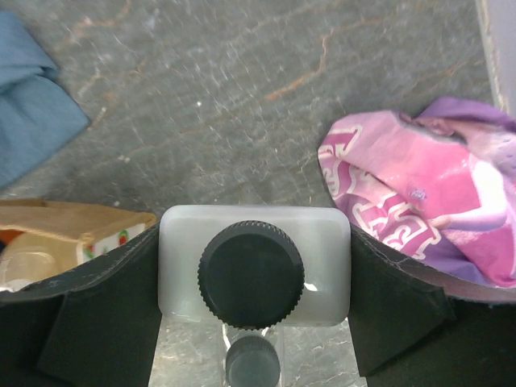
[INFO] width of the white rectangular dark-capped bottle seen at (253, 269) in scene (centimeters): 4.4
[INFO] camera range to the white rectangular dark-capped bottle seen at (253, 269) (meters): 0.103
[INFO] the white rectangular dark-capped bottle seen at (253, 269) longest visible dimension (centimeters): 7.3
